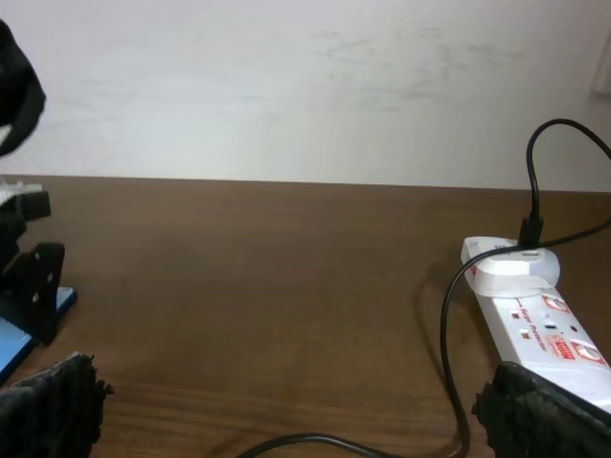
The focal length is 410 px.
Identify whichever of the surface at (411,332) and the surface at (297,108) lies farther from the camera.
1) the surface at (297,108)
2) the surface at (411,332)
1)
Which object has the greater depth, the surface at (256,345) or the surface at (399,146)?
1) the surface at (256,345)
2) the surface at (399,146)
2)
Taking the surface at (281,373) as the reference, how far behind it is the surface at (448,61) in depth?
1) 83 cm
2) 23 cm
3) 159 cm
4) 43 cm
2)
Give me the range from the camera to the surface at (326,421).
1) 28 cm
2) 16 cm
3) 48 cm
1)
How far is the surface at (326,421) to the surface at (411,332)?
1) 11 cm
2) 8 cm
1)
